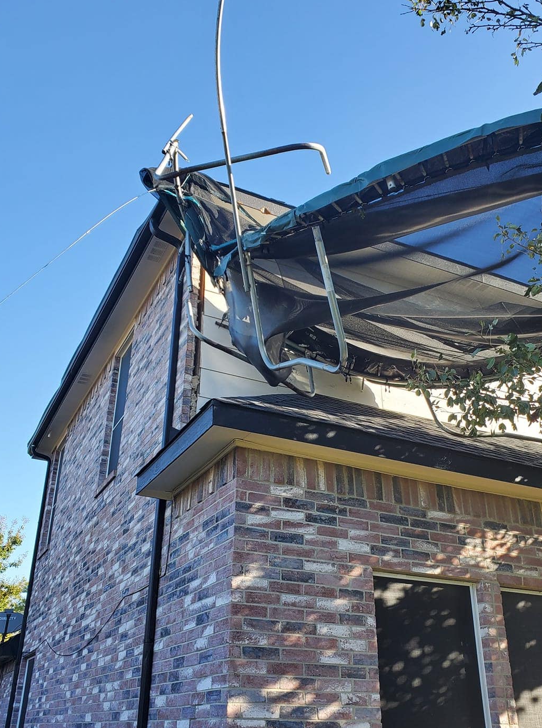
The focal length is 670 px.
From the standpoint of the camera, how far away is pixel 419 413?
20.4 ft

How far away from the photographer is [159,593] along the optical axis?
4.80 metres

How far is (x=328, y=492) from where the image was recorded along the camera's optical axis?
14.3 feet

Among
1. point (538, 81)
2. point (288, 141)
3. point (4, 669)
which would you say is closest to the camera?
point (538, 81)

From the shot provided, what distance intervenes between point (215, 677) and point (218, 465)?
1266 millimetres

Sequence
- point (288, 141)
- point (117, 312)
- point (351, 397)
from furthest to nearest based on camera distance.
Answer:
1. point (117, 312)
2. point (351, 397)
3. point (288, 141)

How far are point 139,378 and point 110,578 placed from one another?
1.93 m

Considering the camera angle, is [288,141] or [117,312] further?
[117,312]

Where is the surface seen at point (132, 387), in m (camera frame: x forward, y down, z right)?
(6.99, 0.25, -1.45)

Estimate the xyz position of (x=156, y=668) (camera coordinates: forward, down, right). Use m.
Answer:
(4.53, 2.07, -0.78)

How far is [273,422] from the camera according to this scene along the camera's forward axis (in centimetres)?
400

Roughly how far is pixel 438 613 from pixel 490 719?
694mm

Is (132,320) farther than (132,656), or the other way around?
(132,320)

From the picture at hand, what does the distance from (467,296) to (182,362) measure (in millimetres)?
2323

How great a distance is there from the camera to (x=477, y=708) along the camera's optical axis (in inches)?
168

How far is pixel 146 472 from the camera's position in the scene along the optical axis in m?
4.79

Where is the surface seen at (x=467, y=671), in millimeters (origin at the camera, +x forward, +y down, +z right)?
(4342, 2007, 1279)

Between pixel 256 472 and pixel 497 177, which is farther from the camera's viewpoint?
pixel 256 472

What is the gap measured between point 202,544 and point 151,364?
8.20 feet

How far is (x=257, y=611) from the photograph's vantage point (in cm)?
378

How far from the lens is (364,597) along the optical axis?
13.6 feet

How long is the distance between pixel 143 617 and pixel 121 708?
2.35 feet

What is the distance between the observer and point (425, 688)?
4191 mm
